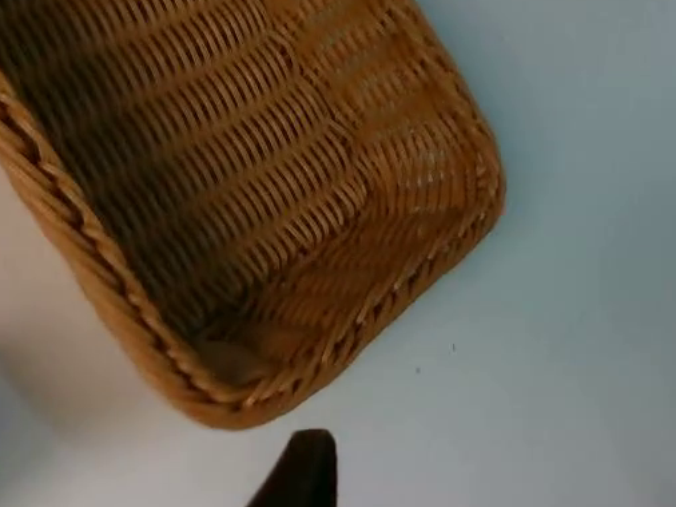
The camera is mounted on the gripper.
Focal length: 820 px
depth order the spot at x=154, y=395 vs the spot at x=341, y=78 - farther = The spot at x=341, y=78
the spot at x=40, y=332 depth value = 0.309 meters
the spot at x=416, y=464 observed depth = 0.382 meters
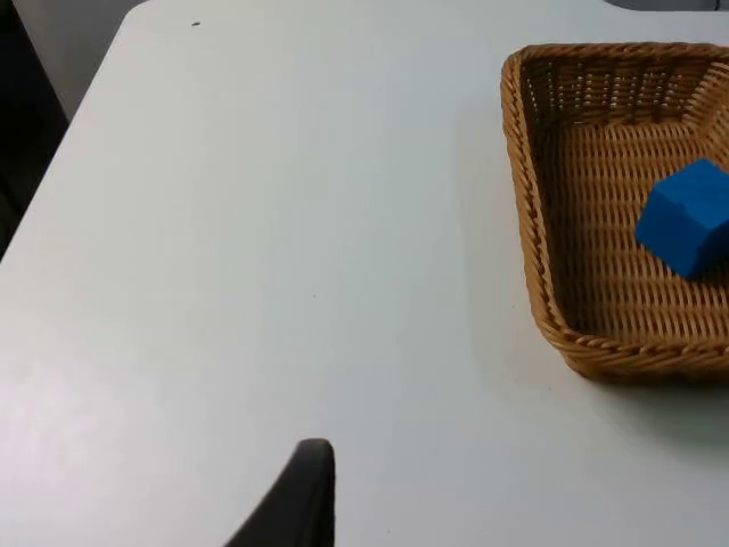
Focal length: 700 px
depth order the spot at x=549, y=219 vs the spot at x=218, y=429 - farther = The spot at x=549, y=219
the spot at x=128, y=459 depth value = 0.435 meters
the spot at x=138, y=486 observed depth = 0.424 meters
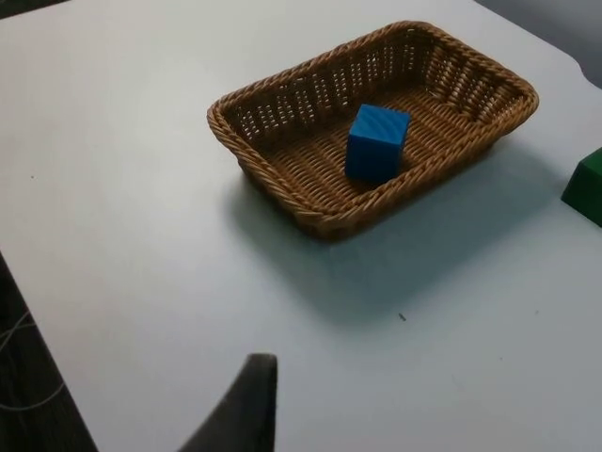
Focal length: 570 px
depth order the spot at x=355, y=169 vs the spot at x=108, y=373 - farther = The spot at x=355, y=169
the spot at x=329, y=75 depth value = 0.618 meters
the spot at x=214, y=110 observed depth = 0.549 meters
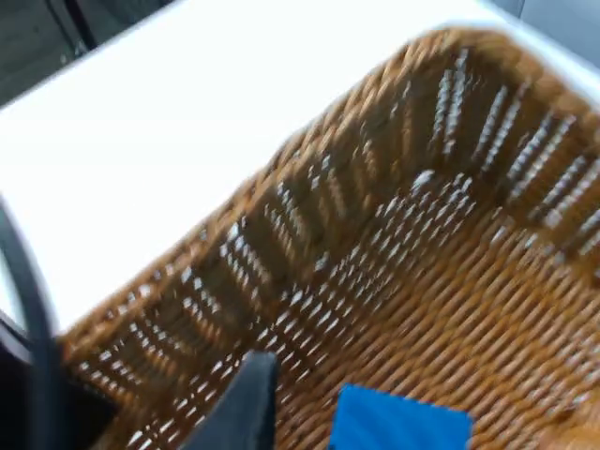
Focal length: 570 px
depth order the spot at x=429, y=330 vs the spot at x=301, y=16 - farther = The spot at x=301, y=16
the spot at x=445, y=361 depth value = 0.361 meters
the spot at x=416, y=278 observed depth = 0.389 meters
